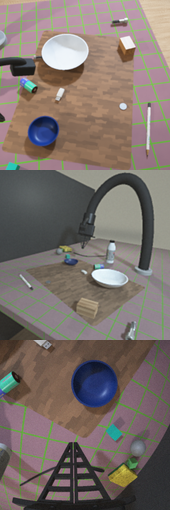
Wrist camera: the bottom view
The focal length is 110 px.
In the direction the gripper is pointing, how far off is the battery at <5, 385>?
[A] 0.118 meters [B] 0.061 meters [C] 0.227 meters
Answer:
[B] 0.061 meters
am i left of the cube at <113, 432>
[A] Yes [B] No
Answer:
[A] Yes
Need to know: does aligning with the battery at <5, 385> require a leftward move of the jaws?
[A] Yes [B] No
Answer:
[A] Yes
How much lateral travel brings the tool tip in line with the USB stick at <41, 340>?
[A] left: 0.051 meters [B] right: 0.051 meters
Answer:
[A] left: 0.051 meters
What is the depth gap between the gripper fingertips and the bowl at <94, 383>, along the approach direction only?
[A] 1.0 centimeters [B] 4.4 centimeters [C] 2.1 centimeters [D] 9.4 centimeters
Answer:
[D] 9.4 centimeters
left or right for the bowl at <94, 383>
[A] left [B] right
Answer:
[B] right
